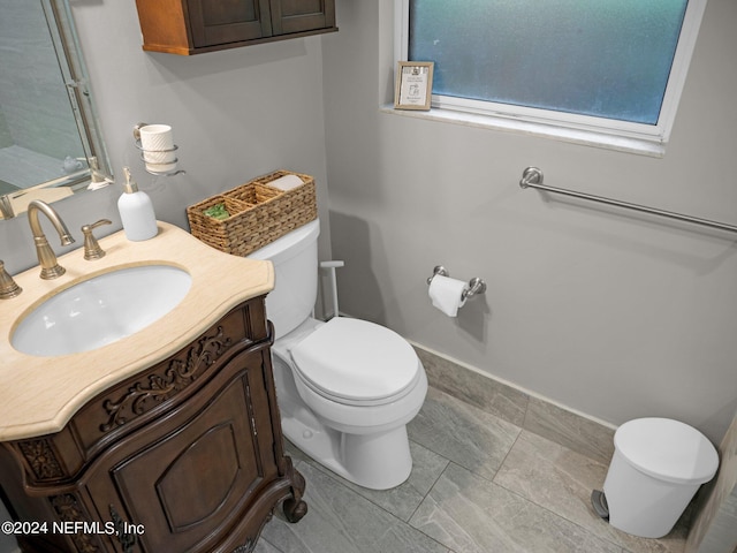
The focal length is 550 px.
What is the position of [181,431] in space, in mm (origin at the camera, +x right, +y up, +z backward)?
(-420, -348, -1244)

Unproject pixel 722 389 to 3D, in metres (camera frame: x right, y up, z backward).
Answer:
(1.07, -0.34, -1.68)

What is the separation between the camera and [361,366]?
175 centimetres

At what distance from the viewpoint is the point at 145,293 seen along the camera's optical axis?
1.43 metres

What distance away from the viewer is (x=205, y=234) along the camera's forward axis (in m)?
1.69

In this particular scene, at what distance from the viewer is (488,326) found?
6.82 ft

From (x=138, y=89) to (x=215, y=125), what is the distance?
274 mm

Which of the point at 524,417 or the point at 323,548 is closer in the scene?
the point at 323,548

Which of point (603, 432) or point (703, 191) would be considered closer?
point (703, 191)

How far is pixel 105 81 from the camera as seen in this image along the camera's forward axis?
1.42 meters

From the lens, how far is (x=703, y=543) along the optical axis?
150 cm

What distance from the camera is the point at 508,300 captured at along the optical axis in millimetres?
1975

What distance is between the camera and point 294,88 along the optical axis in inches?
76.7

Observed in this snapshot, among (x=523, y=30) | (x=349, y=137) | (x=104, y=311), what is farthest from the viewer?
(x=349, y=137)

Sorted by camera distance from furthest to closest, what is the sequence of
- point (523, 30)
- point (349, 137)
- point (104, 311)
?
point (349, 137) → point (523, 30) → point (104, 311)

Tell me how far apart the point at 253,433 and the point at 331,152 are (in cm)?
115

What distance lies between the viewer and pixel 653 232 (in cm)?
159

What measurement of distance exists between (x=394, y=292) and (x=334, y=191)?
478 millimetres

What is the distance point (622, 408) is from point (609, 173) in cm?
83

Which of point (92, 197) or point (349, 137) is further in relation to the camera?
point (349, 137)

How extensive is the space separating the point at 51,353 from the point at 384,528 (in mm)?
1142

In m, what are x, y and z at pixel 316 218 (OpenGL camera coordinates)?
(-0.18, 0.20, -1.91)

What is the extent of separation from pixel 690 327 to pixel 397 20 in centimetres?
136
